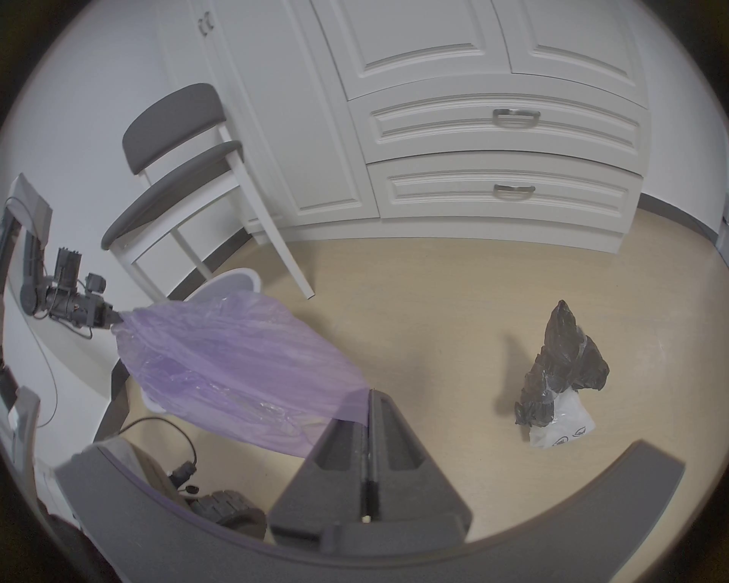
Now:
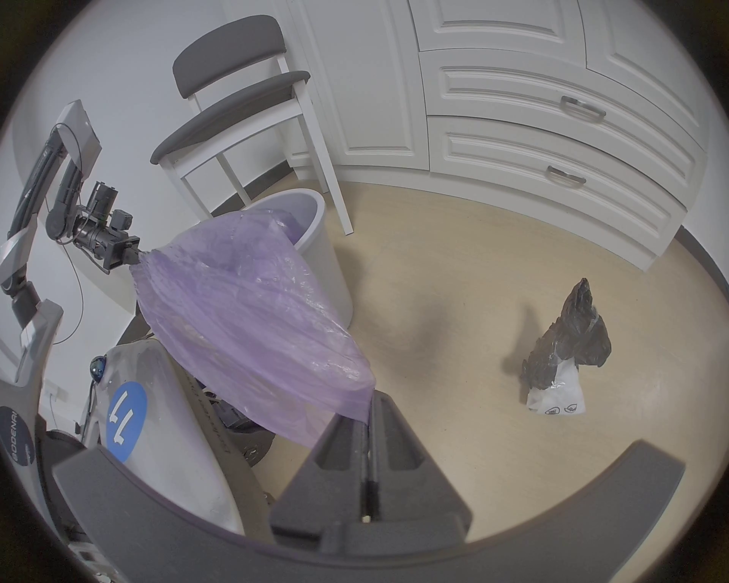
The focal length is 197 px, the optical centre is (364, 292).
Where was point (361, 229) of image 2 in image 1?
[322, 289]
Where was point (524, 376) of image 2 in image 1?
[521, 419]
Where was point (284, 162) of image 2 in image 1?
[241, 229]
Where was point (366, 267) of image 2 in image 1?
[331, 331]
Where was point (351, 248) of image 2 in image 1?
[313, 313]
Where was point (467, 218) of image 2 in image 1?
[425, 256]
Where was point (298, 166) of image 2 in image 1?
[256, 232]
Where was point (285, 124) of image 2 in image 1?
[236, 192]
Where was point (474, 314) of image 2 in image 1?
[452, 360]
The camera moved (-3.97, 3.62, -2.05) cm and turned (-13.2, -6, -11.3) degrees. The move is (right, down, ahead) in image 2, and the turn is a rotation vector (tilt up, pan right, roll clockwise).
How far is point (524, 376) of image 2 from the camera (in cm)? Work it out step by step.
In image 1: (521, 419)
Lens distortion: too large to triangulate
Depth by eye ≈ 22.0 cm
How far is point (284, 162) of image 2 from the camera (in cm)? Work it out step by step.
In image 1: (241, 229)
Lens distortion: too large to triangulate
Depth by eye ≈ 108.6 cm
